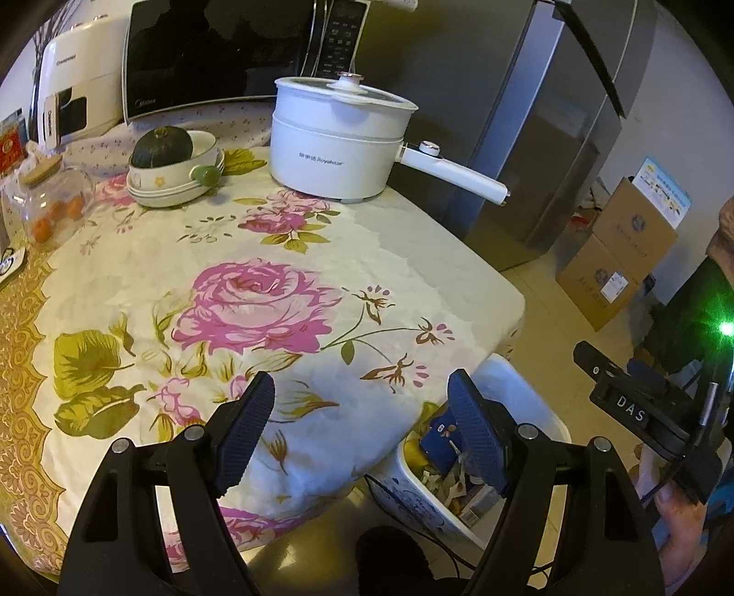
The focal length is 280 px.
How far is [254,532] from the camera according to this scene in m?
0.164

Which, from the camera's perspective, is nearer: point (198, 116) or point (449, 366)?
point (449, 366)

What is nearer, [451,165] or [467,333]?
[467,333]

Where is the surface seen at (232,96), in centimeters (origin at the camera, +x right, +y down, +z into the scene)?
(-24.3, -39.1, 38.6)

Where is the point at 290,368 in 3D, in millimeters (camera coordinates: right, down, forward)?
(-63, 58, 242)

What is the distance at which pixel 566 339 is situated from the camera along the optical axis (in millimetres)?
854

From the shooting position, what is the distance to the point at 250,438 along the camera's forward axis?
8.5cm

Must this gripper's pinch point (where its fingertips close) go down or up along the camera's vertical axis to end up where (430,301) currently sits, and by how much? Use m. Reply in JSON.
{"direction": "up", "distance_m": 0.037}

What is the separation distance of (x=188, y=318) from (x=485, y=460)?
0.277 metres

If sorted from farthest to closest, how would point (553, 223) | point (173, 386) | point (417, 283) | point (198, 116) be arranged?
point (553, 223), point (198, 116), point (417, 283), point (173, 386)

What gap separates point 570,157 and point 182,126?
96.0 centimetres

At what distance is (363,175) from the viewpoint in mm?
406

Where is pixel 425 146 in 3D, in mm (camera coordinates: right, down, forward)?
(108, -262, 411)

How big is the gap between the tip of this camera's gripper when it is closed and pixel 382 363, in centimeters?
14.0

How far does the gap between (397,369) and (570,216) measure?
1.206 metres

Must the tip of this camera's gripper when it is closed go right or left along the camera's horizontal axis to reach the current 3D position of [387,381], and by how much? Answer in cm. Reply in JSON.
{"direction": "right", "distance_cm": 2.5}

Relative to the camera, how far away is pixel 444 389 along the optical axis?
261mm

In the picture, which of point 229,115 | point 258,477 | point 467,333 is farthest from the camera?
point 229,115

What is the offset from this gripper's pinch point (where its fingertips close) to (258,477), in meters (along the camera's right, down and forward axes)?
(-0.078, 0.098, 0.045)

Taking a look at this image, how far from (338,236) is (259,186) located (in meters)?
0.179

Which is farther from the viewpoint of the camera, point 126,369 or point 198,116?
point 198,116

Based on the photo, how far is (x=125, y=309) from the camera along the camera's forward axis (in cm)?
22.7

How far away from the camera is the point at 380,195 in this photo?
1.604ft

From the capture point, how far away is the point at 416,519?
12.48 inches

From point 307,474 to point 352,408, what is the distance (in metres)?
0.070

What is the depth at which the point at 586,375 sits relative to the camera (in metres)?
0.762

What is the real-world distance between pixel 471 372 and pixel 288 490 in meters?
0.216
